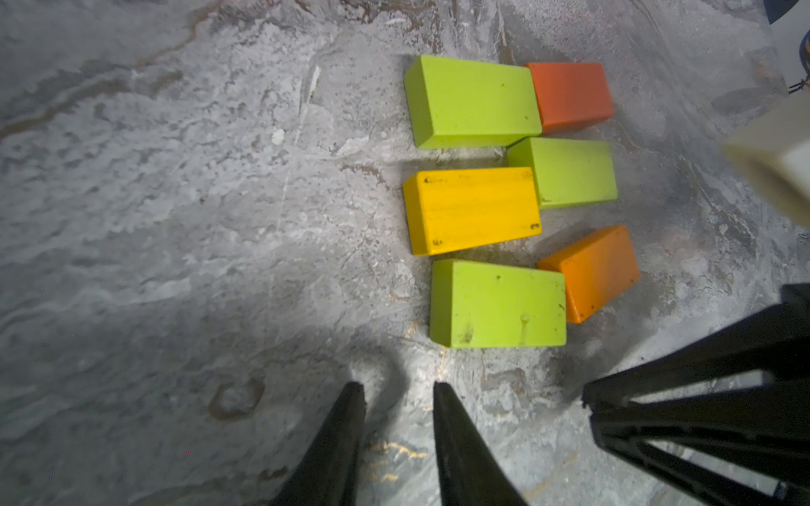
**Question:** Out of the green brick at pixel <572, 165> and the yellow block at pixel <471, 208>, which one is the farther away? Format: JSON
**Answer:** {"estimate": "green brick"}

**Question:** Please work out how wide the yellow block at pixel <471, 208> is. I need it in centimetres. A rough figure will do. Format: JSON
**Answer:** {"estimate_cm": 3}

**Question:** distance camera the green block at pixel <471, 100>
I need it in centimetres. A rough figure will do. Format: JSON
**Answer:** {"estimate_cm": 11}

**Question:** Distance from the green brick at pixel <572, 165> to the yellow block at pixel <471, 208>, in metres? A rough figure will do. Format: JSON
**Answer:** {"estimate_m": 0.06}

